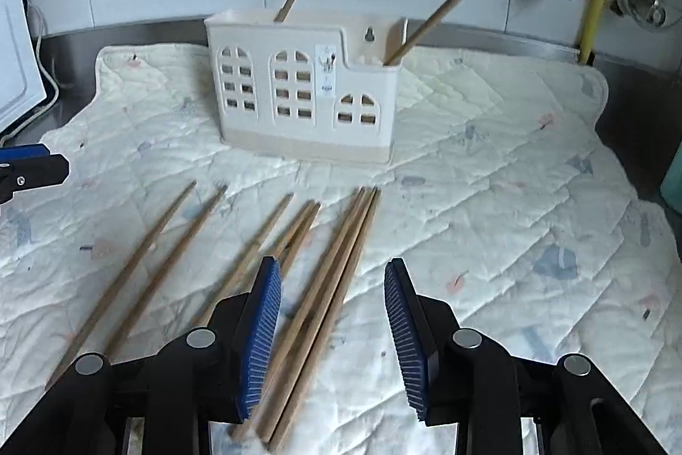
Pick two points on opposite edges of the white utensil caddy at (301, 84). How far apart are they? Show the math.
Physical size: about 15.4 cm
Opposite edges: (297, 157), (307, 11)
Size in pixels = sqrt((307 - 297)^2 + (157 - 11)^2) = 146 px
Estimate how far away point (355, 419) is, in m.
0.185
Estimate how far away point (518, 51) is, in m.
0.435
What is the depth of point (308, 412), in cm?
18.8
